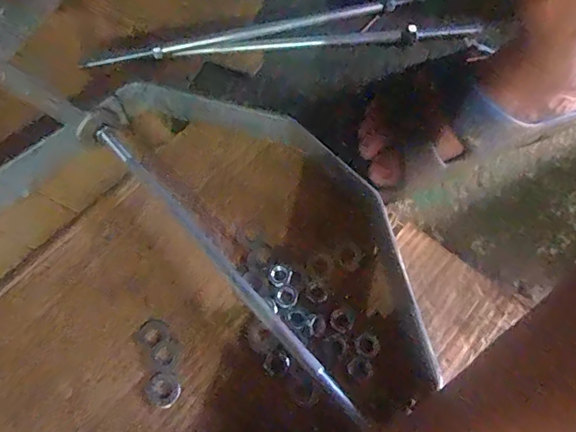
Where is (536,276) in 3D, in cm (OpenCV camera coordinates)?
(21.8, 5.3, 39.4)

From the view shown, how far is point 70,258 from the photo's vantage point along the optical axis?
0.395 metres

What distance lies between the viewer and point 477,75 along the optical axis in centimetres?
39.2

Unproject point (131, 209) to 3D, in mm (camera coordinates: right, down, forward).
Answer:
(-144, -6, 412)

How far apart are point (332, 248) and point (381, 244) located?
4.4 cm

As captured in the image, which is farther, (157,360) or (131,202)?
(131,202)

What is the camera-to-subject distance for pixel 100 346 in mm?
366

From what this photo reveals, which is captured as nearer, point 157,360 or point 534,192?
point 157,360

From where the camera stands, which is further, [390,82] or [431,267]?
[390,82]

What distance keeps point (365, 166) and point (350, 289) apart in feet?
0.381

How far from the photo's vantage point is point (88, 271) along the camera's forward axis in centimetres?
39.1

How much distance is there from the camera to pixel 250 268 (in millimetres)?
388

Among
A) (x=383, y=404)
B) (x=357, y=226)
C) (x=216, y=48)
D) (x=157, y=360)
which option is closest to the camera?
(x=383, y=404)

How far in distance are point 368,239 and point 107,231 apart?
23.5cm

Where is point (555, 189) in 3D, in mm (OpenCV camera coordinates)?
(255, -25, 427)

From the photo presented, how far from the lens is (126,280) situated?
389mm

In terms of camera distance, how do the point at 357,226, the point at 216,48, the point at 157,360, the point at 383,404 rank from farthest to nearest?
the point at 216,48
the point at 357,226
the point at 157,360
the point at 383,404

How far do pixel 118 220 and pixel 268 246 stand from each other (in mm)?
140

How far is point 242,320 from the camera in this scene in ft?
1.217

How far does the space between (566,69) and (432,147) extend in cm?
11.5

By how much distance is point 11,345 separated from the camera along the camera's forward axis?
0.365 m

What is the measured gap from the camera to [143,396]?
0.354 meters

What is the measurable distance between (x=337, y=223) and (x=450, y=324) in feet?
0.415
